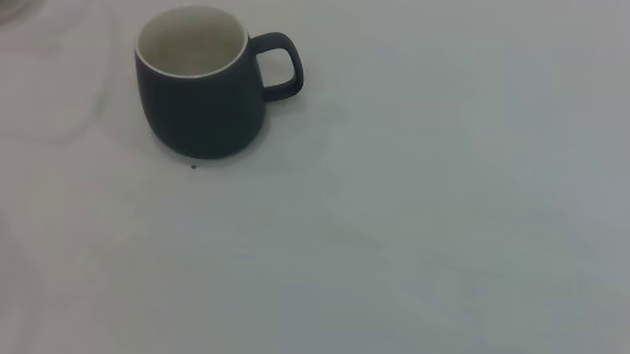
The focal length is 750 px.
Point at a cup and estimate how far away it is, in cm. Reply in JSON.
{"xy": [204, 95], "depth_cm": 53.5}
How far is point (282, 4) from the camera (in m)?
0.691
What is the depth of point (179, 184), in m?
0.582
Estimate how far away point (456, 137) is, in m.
0.617
